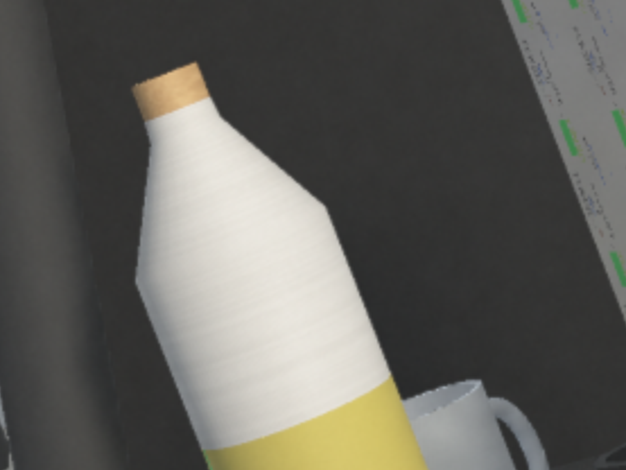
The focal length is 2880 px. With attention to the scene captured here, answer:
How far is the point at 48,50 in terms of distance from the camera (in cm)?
133.6

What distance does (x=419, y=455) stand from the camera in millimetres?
1241

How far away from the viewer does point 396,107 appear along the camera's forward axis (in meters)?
1.741

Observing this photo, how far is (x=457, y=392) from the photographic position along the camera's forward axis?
146.4 centimetres

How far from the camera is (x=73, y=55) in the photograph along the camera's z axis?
1.833 meters
